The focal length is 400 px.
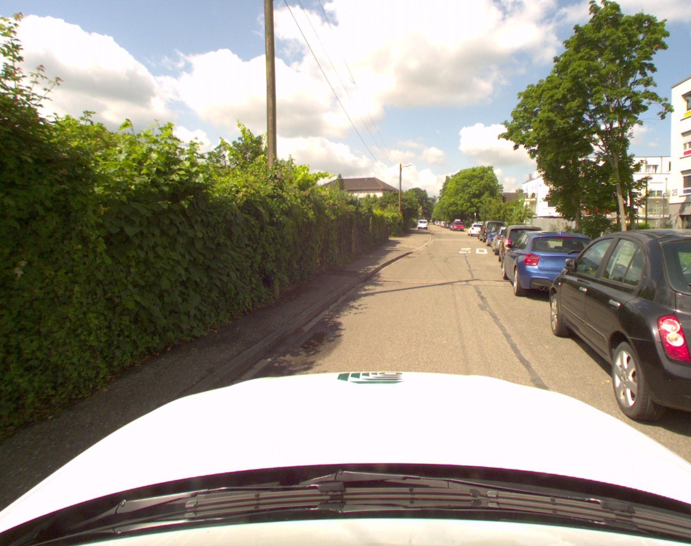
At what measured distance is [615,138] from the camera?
67.3 ft

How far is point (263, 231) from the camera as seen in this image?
273 inches

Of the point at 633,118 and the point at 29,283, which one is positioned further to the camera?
the point at 633,118

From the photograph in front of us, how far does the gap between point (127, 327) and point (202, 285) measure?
128 centimetres

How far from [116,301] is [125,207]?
3.00 feet

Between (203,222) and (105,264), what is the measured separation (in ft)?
5.35

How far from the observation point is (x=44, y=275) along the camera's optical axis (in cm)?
317

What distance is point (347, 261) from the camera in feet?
46.7

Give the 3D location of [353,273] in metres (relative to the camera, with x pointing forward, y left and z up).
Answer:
(11.68, -0.24, 0.01)

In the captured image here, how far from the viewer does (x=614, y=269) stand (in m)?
3.87

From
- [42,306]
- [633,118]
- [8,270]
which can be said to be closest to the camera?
[8,270]

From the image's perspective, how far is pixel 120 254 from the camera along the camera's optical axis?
3.99m

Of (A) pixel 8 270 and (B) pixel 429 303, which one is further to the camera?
(B) pixel 429 303

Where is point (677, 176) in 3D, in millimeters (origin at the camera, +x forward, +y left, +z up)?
(28174, -25103, 7142)

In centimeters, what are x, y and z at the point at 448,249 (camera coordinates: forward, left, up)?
(2334, -613, 144)

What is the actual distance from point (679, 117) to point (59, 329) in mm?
38326

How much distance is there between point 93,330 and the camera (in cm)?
361

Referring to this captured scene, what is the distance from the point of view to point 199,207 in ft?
16.8

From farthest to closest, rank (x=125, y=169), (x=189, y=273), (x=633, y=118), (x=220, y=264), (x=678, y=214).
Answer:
(x=678, y=214)
(x=633, y=118)
(x=220, y=264)
(x=189, y=273)
(x=125, y=169)

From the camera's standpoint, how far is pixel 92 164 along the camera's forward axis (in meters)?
3.10

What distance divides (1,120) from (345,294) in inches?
271

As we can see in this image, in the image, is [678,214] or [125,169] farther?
[678,214]

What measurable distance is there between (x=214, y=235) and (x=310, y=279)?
478cm
